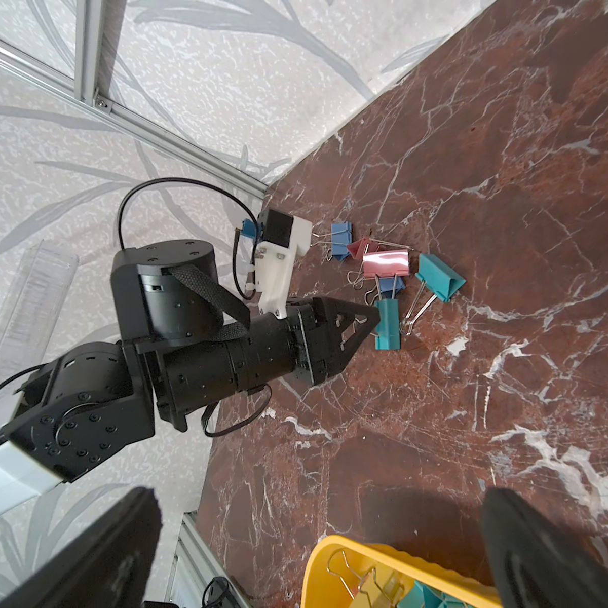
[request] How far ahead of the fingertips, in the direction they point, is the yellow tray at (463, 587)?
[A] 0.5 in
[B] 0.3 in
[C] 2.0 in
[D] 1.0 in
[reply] C
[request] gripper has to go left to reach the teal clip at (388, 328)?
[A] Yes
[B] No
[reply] B
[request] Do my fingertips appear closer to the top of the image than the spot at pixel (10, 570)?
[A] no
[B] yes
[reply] B
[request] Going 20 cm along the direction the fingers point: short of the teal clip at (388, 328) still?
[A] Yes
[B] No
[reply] A
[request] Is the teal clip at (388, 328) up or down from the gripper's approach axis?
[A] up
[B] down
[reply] B
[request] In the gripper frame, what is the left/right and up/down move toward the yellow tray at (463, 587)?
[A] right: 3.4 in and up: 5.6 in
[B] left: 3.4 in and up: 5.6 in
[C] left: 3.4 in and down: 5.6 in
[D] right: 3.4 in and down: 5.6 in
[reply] D
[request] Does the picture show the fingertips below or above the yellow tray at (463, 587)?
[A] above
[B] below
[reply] A
